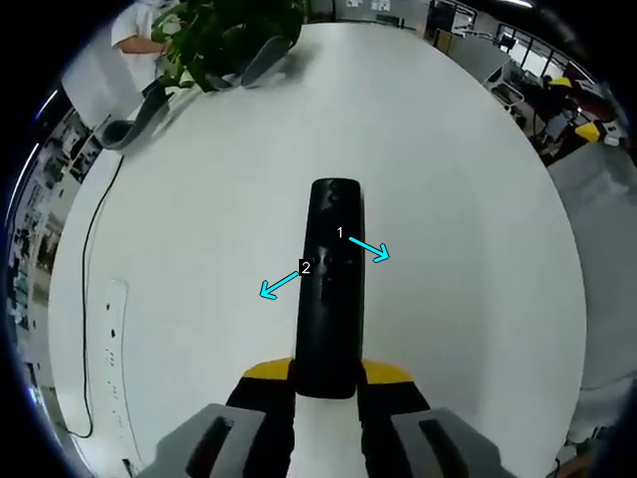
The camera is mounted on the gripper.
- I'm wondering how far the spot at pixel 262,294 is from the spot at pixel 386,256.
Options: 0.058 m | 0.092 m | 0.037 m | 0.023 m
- 0.092 m
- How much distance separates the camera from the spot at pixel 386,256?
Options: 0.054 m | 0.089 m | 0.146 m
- 0.146 m
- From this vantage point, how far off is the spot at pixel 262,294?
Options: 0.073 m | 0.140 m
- 0.140 m
